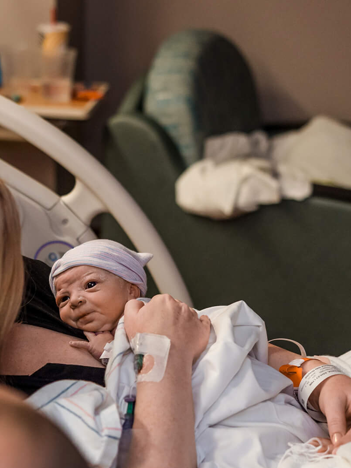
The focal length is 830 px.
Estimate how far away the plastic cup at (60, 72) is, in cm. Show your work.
Edges: (59, 50), (56, 103)
Actual size ≈ 18.3 cm
Apparent size = √((59 − 56)² + (103 − 50)²) = 53 px
Depth = focal length × actual size ÷ apparent size = 830 × 18.3 ÷ 53 = 286.6 cm
